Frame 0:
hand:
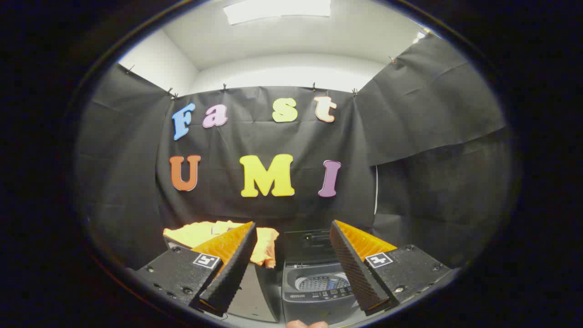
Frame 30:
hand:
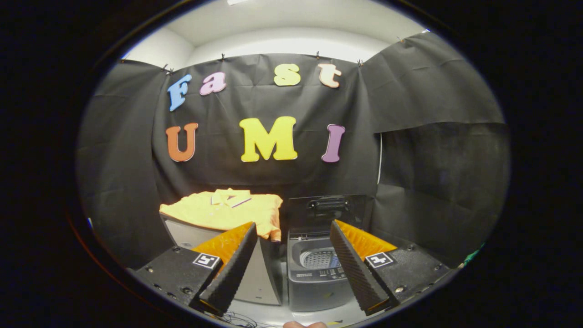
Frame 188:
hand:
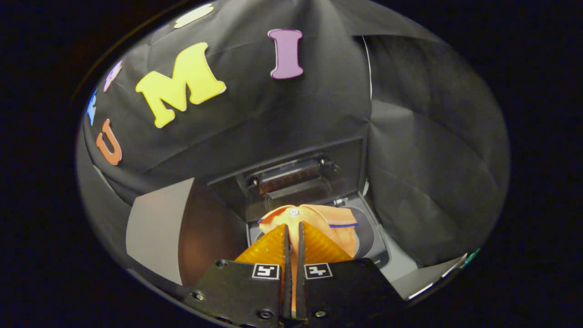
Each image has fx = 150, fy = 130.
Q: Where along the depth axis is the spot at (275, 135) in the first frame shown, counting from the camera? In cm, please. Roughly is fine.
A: 101
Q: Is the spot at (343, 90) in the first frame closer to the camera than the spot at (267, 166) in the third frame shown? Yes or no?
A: No
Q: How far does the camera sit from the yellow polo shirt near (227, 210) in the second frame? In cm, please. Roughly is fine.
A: 41
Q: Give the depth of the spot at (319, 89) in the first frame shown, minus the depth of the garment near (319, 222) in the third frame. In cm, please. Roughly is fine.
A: 96
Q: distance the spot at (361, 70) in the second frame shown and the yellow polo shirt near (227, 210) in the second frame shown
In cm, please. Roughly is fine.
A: 137
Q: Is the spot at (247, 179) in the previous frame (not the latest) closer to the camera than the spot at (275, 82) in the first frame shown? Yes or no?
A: Yes
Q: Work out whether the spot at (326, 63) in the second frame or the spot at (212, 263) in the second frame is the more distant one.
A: spot at (326, 63) in the second frame
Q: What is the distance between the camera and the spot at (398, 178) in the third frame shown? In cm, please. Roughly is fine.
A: 56
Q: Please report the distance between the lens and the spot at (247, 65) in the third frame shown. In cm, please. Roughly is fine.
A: 37
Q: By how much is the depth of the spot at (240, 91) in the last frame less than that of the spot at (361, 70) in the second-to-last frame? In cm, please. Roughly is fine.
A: 41
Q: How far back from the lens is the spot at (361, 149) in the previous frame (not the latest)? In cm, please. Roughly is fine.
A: 95
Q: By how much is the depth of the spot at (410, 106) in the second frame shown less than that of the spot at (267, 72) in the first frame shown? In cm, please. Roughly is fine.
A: 61
